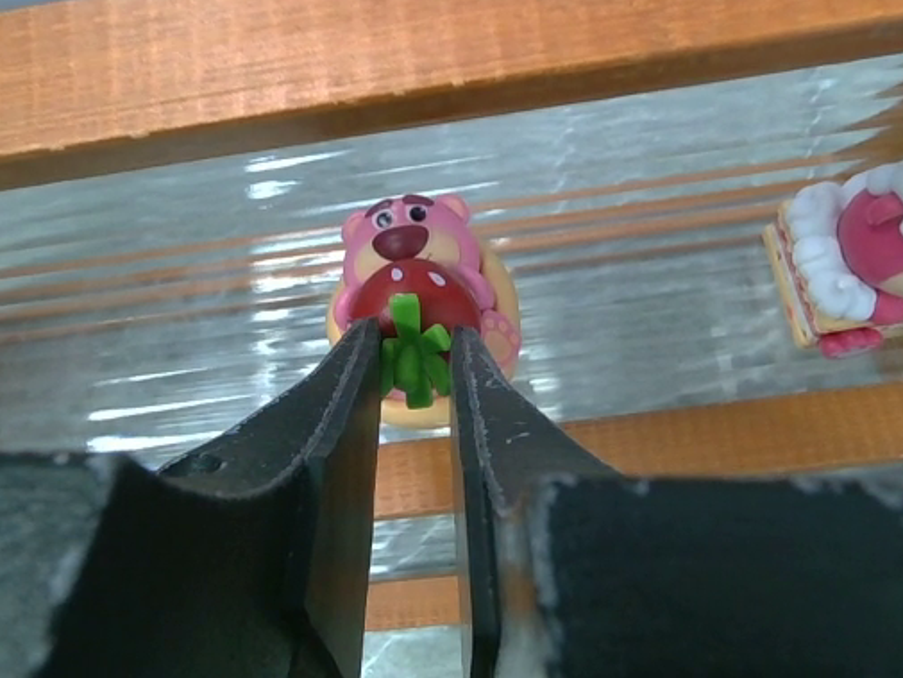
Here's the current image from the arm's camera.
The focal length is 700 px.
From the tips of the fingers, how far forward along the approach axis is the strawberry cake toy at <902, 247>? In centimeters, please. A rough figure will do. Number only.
2

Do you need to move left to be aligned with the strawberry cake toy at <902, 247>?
no

